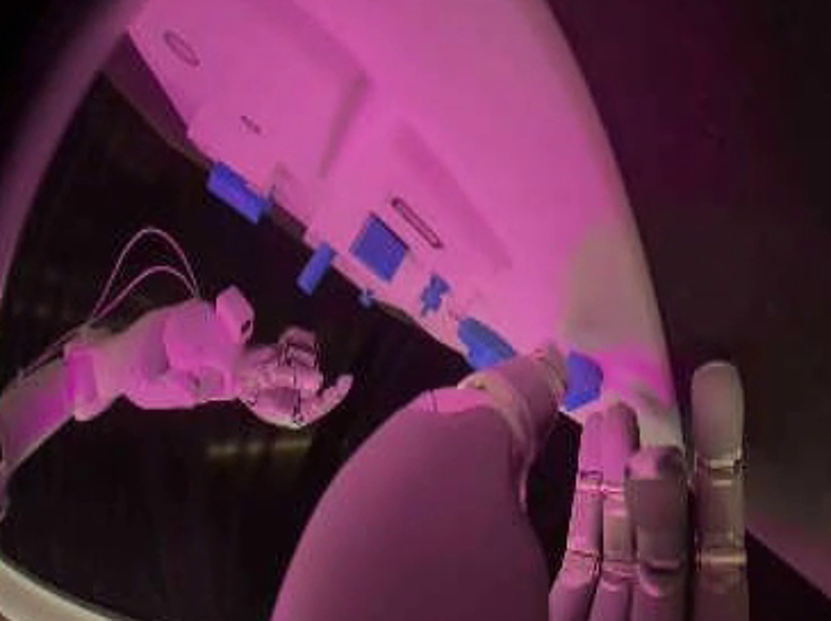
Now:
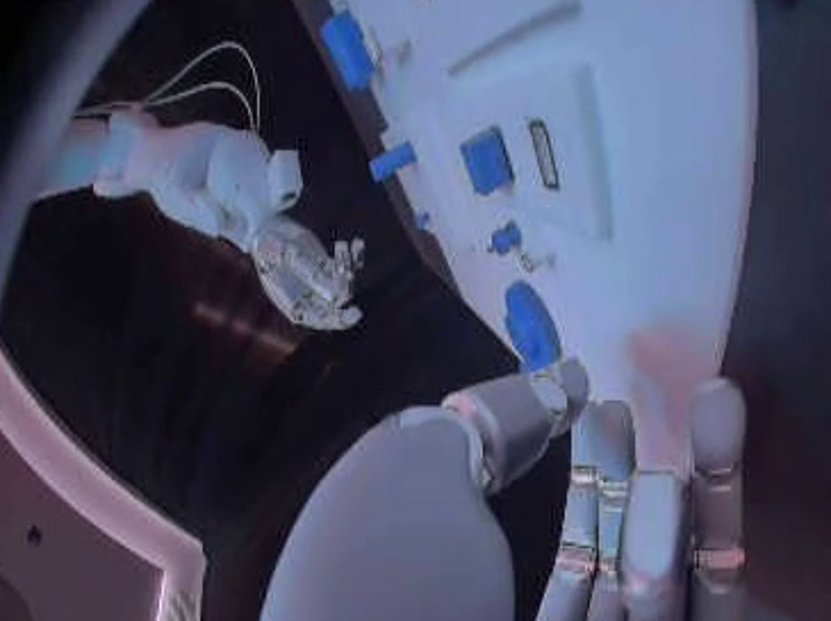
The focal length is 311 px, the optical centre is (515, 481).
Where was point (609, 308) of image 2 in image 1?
[543, 320]
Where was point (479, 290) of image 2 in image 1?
[440, 334]
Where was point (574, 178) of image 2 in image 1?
[451, 233]
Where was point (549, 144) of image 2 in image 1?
[415, 214]
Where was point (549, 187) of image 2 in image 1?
[437, 247]
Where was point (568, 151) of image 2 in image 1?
[431, 213]
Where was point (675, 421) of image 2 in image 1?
[646, 397]
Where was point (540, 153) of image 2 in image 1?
[414, 223]
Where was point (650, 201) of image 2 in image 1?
[524, 217]
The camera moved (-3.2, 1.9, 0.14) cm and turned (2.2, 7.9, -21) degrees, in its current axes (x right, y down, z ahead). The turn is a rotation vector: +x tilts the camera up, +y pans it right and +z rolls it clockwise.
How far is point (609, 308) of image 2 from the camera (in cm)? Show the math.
Same point in image 1: (543, 320)
Lens distortion: too large to triangulate
Estimated depth ≈ 14.0 cm
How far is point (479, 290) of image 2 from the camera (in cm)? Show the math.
Same point in image 1: (440, 334)
Lens distortion: too large to triangulate
Estimated depth ≈ 30.1 cm
